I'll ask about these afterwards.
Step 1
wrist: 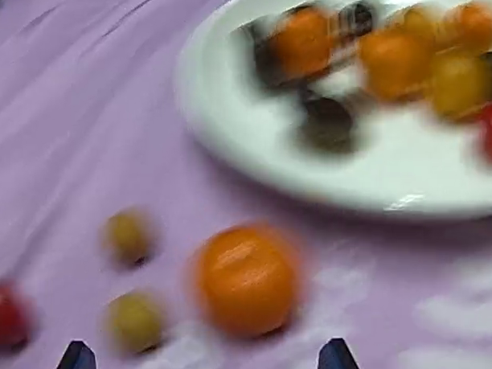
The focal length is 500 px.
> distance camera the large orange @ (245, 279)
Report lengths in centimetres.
The depth of the large orange @ (245, 279) is 18.0cm.
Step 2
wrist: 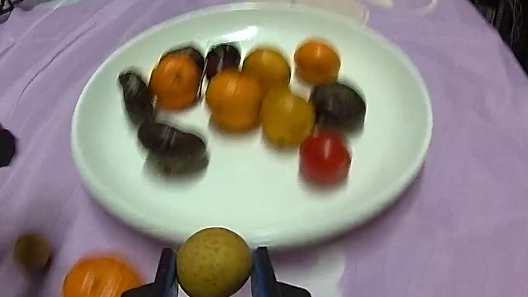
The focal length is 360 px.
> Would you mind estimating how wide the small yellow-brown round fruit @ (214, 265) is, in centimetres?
Edge to edge, the small yellow-brown round fruit @ (214, 265) spans 2.5cm.
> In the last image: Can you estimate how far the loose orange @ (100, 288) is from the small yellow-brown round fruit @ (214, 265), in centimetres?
A string stretched from the small yellow-brown round fruit @ (214, 265) to the loose orange @ (100, 288) would measure 8.1cm.
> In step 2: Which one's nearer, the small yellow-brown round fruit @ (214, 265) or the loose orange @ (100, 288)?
Of the small yellow-brown round fruit @ (214, 265) and the loose orange @ (100, 288), the lower depth value goes to the small yellow-brown round fruit.
